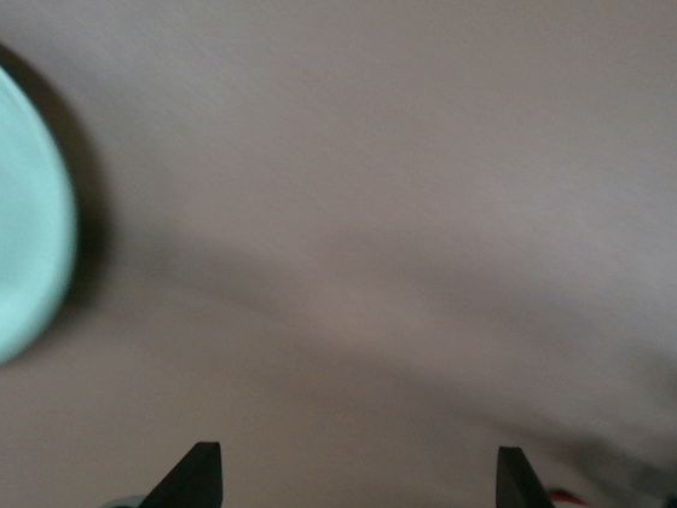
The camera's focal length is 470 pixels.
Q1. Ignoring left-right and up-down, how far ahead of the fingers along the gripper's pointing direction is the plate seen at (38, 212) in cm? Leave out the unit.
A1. 9.8

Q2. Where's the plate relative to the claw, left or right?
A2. left

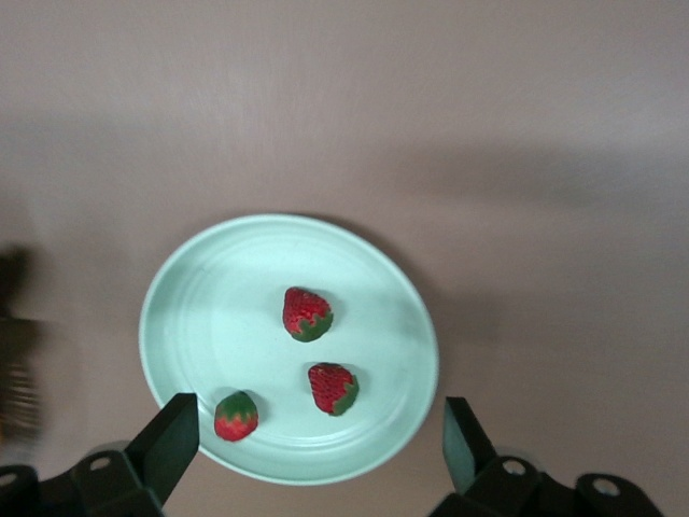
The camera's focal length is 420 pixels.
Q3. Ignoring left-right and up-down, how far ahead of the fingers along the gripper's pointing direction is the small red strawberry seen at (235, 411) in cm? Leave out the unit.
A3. 12.3

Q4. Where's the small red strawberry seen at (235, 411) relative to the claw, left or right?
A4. left

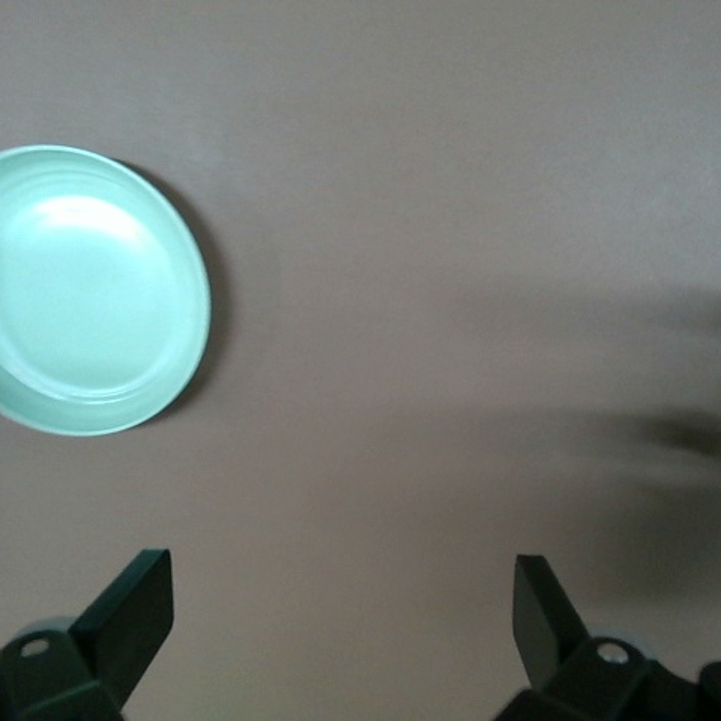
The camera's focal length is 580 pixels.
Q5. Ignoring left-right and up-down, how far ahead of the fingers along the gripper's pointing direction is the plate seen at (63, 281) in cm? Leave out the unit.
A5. 25.7

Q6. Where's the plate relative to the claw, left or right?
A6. left

